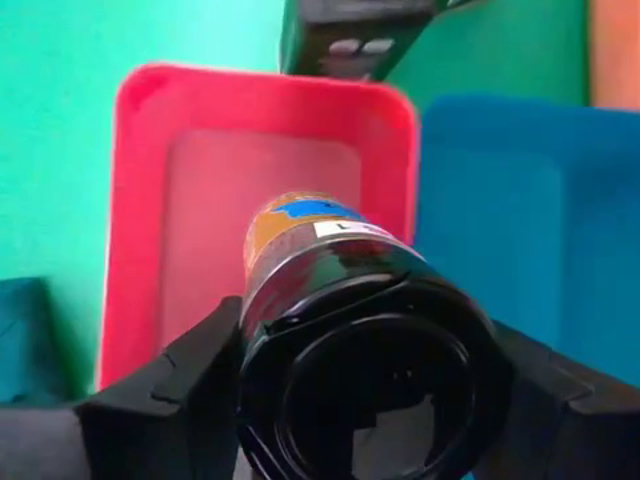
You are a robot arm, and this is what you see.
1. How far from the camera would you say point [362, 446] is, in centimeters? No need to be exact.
7 centimeters
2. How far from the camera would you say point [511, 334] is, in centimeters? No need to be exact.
8 centimeters
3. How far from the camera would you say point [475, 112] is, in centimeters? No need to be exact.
21 centimeters
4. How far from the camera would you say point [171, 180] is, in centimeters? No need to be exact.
23 centimeters
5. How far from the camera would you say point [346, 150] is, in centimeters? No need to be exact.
25 centimeters
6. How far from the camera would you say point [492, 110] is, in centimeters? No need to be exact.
20 centimeters
